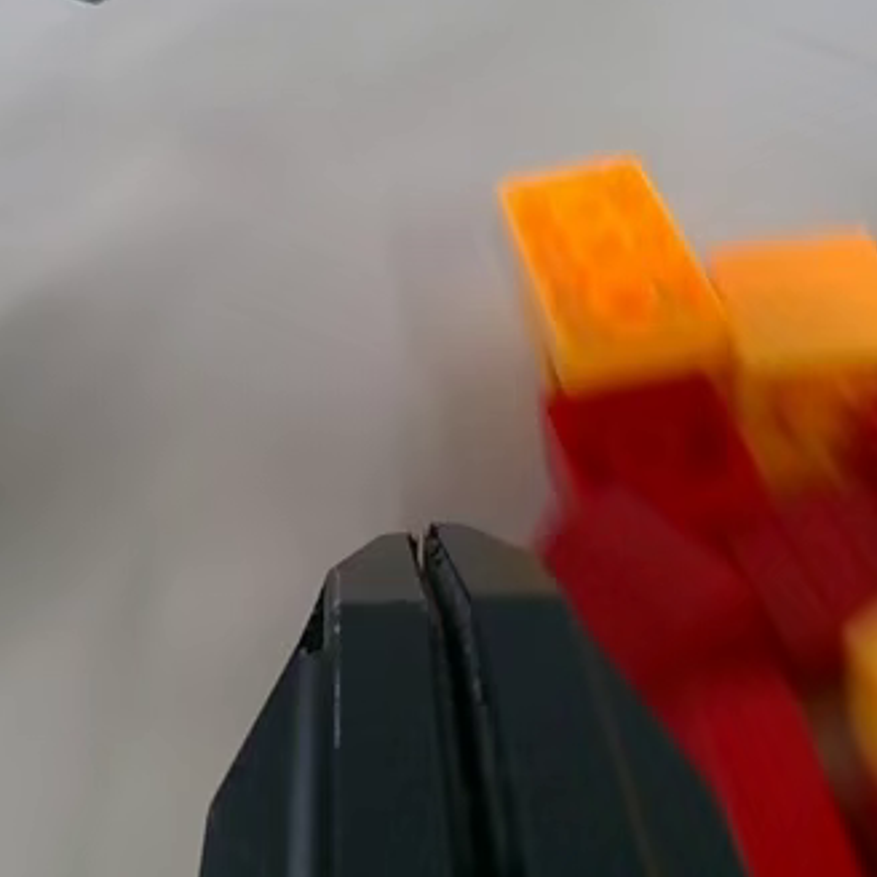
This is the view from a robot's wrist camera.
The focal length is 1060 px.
Ignore everything else; how wide is the block near (627, 306), in cm? No need to be exact. Digits only.
=> 3
